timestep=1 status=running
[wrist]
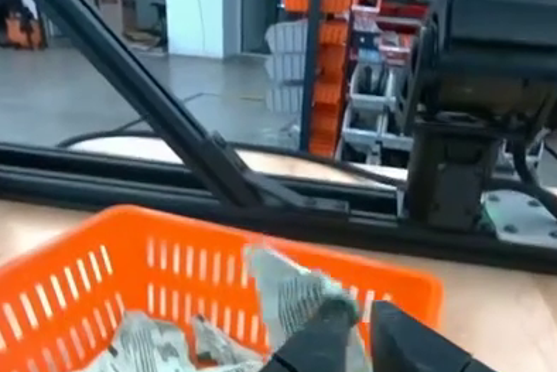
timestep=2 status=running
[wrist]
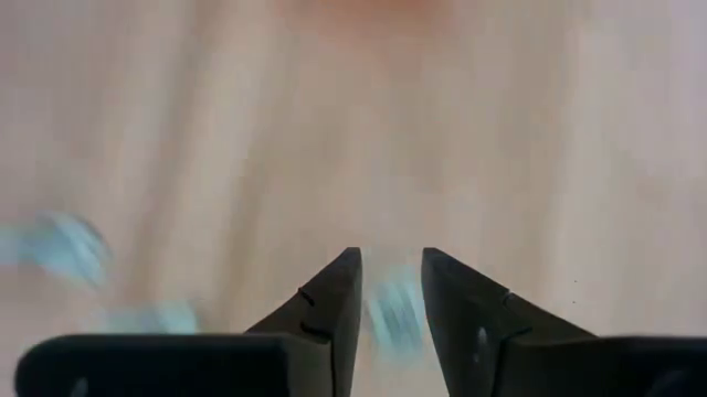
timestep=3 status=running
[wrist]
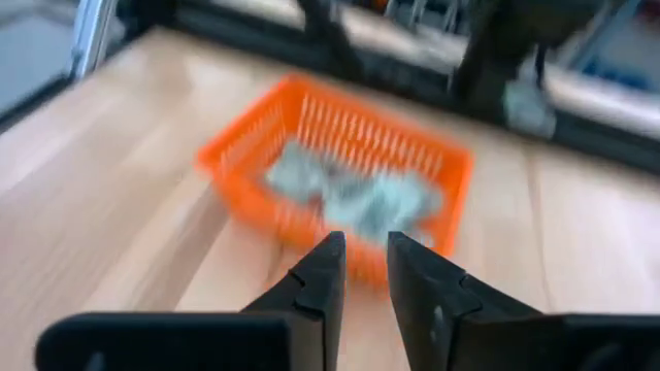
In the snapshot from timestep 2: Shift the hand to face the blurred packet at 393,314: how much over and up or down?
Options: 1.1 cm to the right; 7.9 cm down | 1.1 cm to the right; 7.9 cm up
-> 1.1 cm to the right; 7.9 cm down
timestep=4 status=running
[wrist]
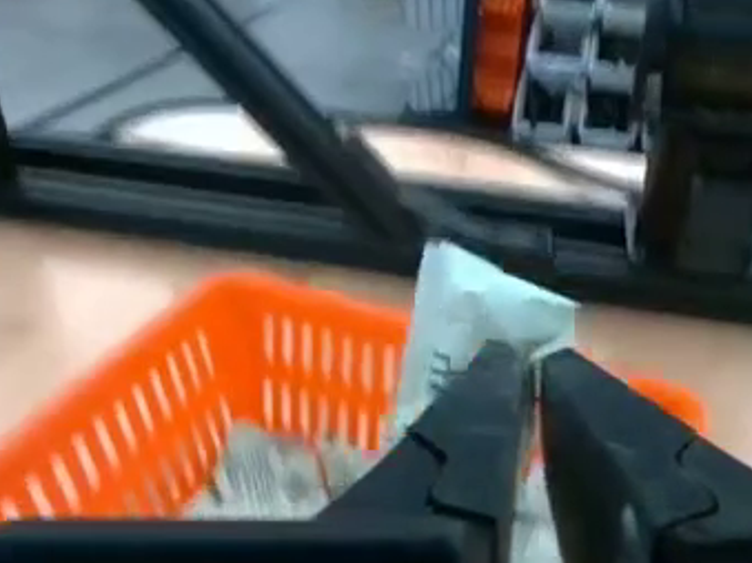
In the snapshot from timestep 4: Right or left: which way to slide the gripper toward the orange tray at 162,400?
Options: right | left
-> left
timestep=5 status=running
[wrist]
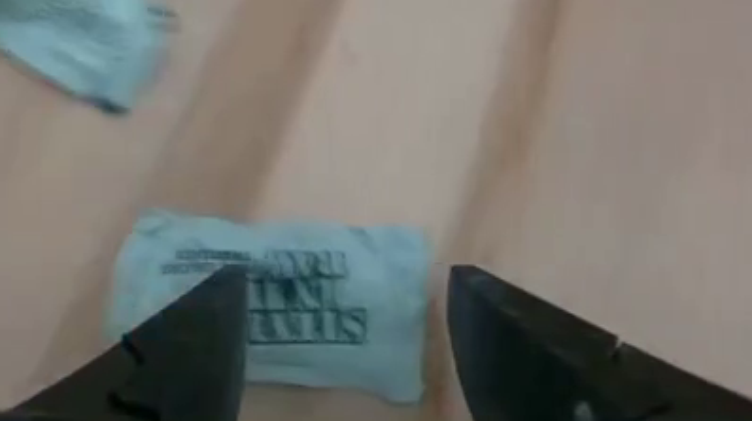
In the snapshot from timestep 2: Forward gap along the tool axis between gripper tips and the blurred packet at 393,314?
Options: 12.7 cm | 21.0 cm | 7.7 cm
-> 7.7 cm
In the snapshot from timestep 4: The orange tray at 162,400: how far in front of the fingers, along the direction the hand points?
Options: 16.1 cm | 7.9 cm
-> 7.9 cm
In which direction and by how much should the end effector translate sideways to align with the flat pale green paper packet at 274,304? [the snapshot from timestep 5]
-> 1.3 cm to the left
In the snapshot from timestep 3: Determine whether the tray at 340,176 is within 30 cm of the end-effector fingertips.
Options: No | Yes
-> Yes
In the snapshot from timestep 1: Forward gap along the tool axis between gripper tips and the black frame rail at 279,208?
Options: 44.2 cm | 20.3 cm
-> 20.3 cm
